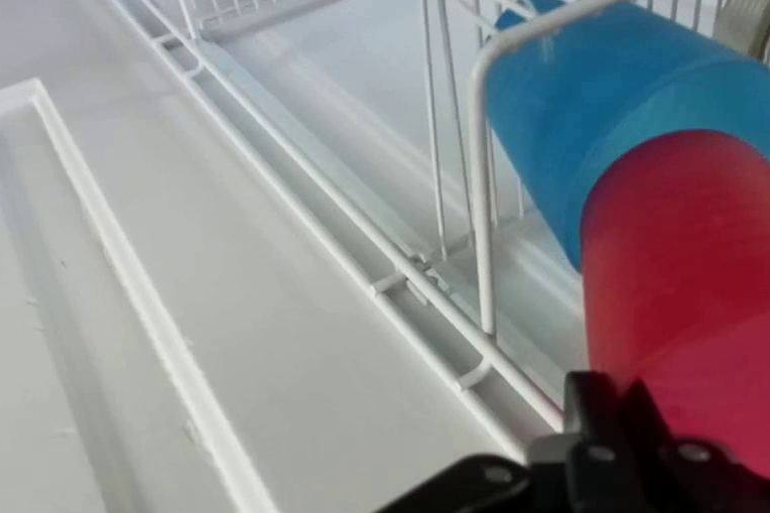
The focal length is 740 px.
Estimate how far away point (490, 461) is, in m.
0.122
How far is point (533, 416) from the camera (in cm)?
26.6
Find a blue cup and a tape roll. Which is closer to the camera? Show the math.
Blue cup: pixel (632, 80), depth: about 20.1 cm
Tape roll: pixel (757, 1), depth: about 29.9 cm
Depths: 20.1 < 29.9
Closer to the camera: blue cup
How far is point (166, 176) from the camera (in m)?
0.399
